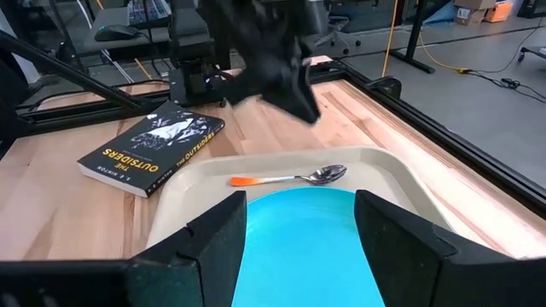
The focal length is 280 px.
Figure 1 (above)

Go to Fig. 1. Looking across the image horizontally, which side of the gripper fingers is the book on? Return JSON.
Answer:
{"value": "left"}
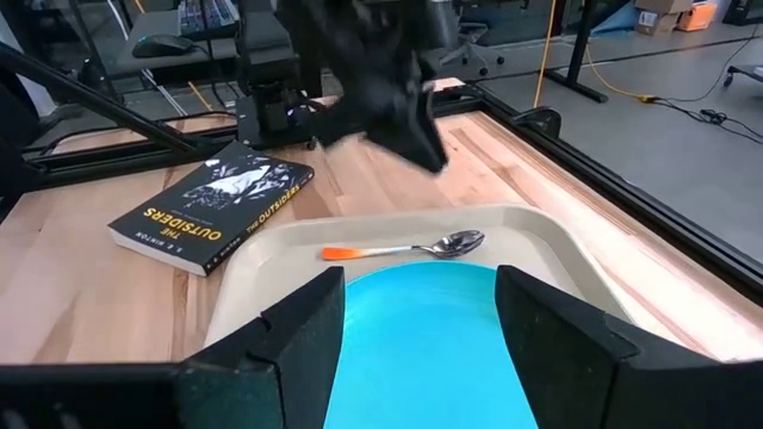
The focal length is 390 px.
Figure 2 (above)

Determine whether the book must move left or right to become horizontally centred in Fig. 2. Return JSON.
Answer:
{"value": "right"}
